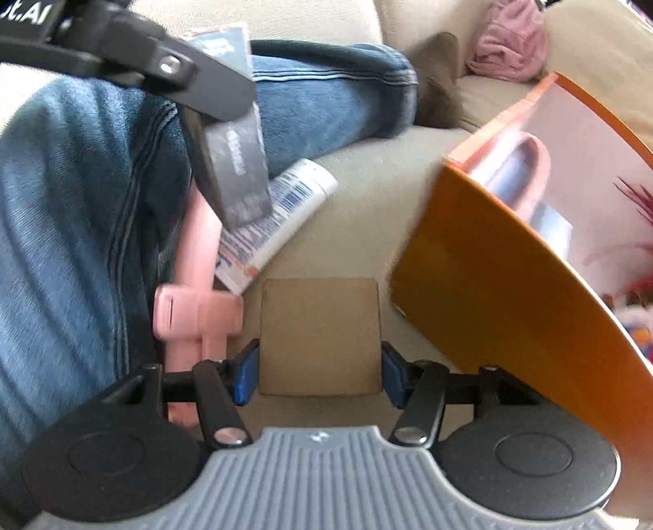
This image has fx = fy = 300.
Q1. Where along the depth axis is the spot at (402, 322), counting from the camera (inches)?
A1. 6.7 inches.

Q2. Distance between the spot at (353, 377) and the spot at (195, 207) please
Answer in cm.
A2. 13.9 centimeters.

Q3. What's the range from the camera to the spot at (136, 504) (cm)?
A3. 3.0 centimeters.

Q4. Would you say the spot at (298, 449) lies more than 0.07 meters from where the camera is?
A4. No.

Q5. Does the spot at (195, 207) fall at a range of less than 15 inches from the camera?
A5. Yes.

